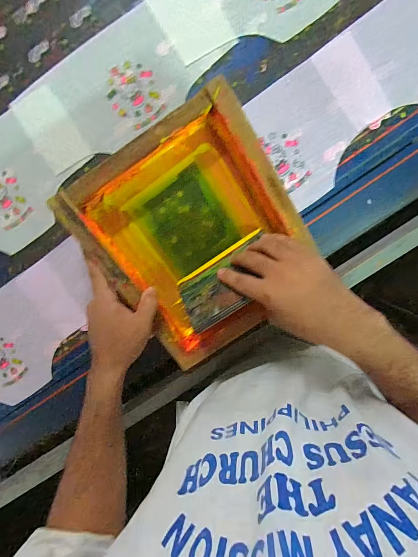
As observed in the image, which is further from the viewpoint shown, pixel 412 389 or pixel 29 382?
pixel 29 382

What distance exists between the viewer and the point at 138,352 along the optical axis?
38.6cm

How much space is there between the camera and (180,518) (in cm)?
24.1

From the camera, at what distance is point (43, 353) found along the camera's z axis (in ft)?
1.589

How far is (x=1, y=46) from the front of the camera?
42.7cm

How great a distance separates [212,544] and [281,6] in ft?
1.964

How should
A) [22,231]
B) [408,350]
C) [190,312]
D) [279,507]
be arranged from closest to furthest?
[279,507]
[408,350]
[190,312]
[22,231]

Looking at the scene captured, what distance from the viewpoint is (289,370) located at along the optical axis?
397mm

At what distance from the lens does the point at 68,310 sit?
0.491 m

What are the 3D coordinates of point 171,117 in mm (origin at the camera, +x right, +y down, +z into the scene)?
(-44, -188, 347)

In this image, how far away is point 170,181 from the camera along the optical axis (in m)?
0.401

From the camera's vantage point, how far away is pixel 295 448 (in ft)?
0.885

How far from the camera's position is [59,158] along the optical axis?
44.4cm

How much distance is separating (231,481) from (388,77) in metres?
0.530

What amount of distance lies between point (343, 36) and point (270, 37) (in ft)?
0.320

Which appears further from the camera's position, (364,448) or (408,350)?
(408,350)

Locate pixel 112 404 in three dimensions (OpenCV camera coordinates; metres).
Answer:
(-0.121, 0.158, 0.373)

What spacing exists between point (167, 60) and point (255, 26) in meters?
0.130

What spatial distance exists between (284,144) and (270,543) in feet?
1.438

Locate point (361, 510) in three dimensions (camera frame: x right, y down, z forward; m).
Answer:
(0.102, 0.155, 0.198)

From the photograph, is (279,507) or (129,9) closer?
(279,507)

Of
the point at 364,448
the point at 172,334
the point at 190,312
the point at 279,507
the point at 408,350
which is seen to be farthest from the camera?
the point at 172,334

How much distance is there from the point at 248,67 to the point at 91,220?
1.000 feet
